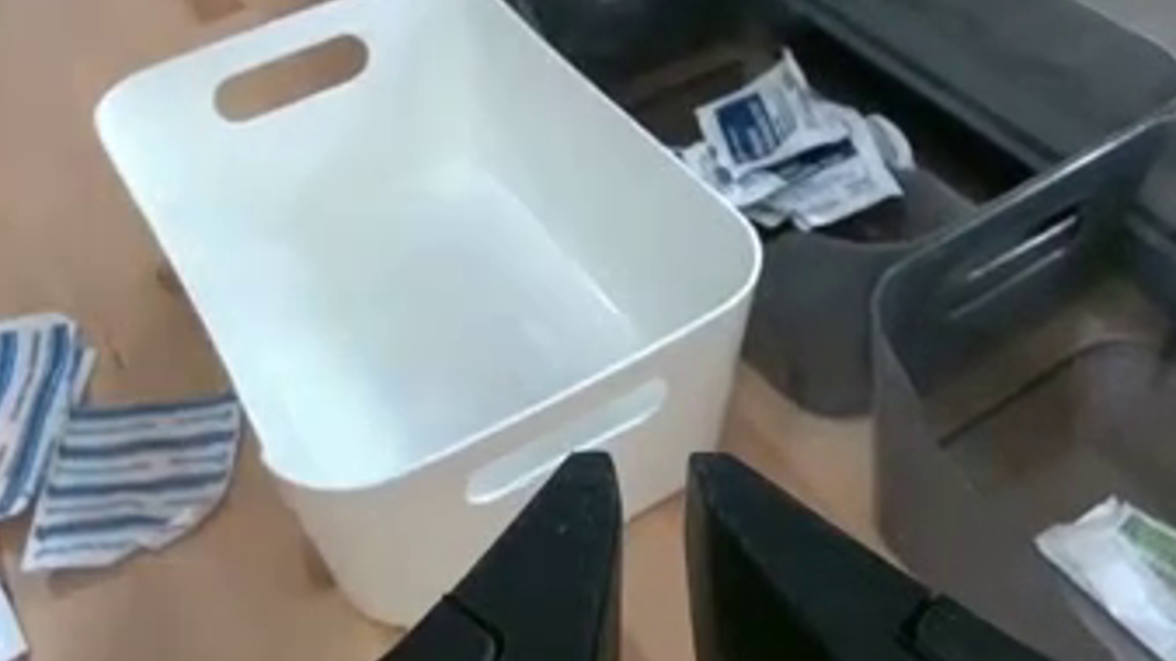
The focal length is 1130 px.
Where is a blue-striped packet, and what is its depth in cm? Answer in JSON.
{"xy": [144, 454], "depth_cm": 35.9}
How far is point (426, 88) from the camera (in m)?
0.42
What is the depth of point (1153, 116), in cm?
31.1
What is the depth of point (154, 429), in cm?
36.6
